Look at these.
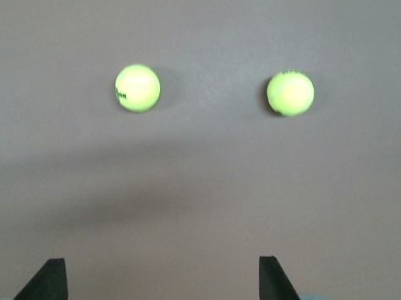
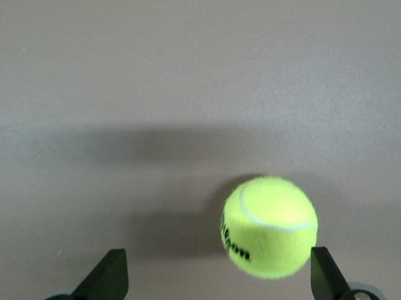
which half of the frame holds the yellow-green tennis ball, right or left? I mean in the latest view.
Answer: Right.
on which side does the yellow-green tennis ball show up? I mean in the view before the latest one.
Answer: Left.
